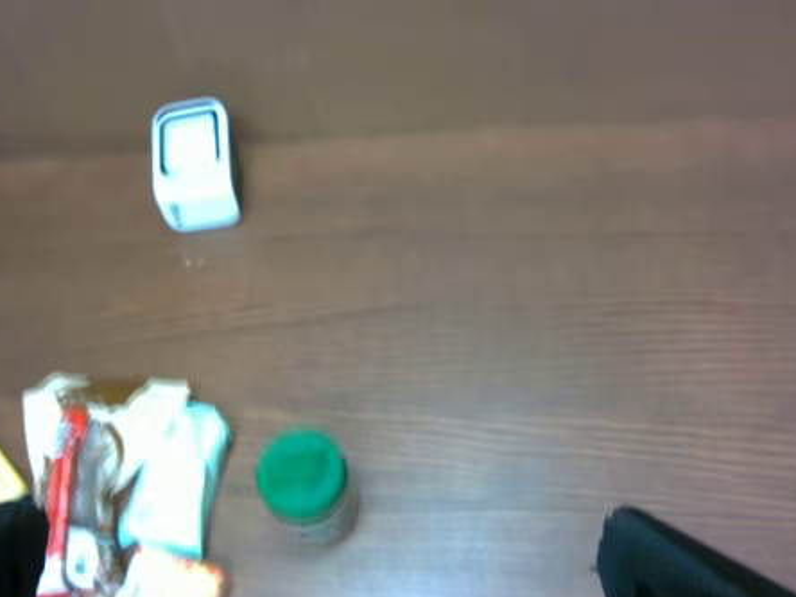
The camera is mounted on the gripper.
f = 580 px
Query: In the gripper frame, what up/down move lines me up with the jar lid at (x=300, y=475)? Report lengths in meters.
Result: Down 0.205 meters.
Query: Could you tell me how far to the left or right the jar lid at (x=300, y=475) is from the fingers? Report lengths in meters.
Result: Left 0.019 meters.
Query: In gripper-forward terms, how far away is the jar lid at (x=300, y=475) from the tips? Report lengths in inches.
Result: Approx. 10.4 inches.
